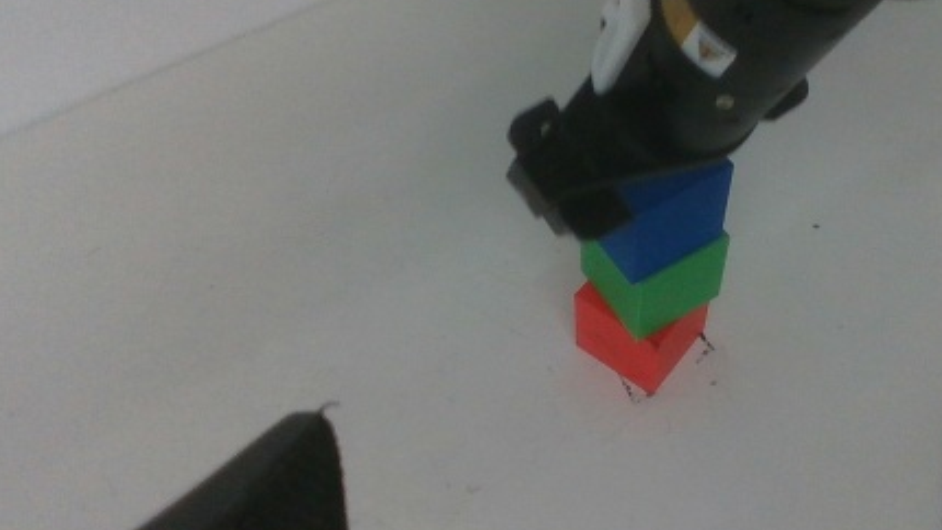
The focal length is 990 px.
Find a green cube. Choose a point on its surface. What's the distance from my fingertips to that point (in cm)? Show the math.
Where the fingertips would meet: at (645, 480), depth ≈ 11.9 cm
Green cube: at (653, 301), depth ≈ 45.8 cm
Ahead = object depth - fingertip depth = 45.8 - 11.9 = 33.9 cm
Right of the fingertips ≈ 1.5 cm
Down from the fingertips ≈ 0.6 cm
Distance = sqrt(ahead^2 + right^2 + down^2) = sqrt(33.9^2 + 1.5^2 + 0.6^2) = 33.9 cm
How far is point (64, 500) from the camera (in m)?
0.481
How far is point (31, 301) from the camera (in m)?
0.550
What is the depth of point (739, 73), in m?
0.298
